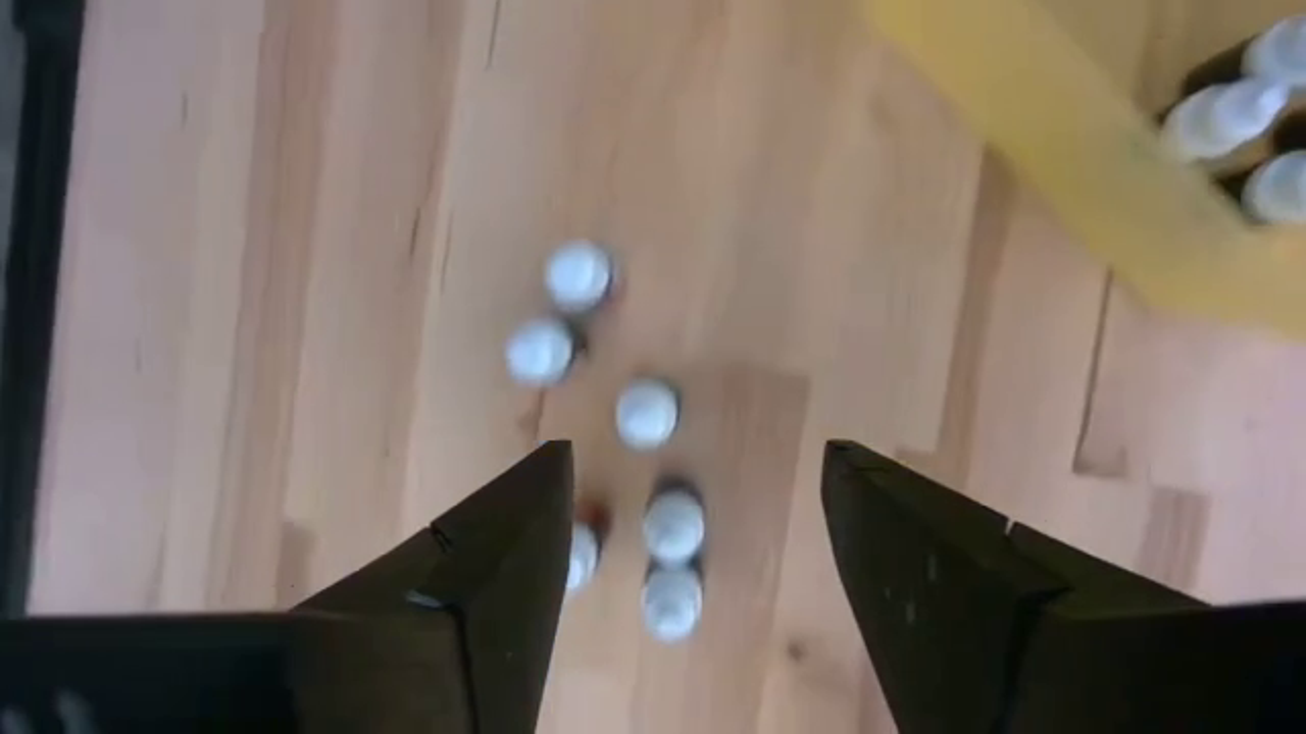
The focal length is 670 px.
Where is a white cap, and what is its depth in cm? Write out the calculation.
Position in the image: (674, 588)
Opposite edges: (673, 569), (673, 641)
Apparent size = 641 - 569 = 72 px
Actual size ≈ 1.9 cm
Depth = focal length · actual size / apparent size = 670 · 1.9 / 72 = 17.7 cm
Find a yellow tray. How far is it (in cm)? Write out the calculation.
Position in the image: (1209, 266)
Opposite edges: (1052, 207), (1136, 109)
Apparent size = √((1136 - 1052)² + (207 - 109)²) = 129 px
Actual size ≈ 3.9 cm
Depth = focal length · actual size / apparent size = 670 · 3.9 / 129 = 20.3 cm
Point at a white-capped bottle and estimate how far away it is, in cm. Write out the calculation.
Position in the image: (1221, 119)
Opposite edges: (1212, 88), (1241, 144)
Apparent size = √((1241 - 1212)² + (144 - 88)²) = 63 px
Actual size ≈ 1.7 cm
Depth = focal length · actual size / apparent size = 670 · 1.7 / 63 = 18.1 cm
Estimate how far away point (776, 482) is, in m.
0.223
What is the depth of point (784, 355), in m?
0.221
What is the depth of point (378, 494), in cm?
23.5
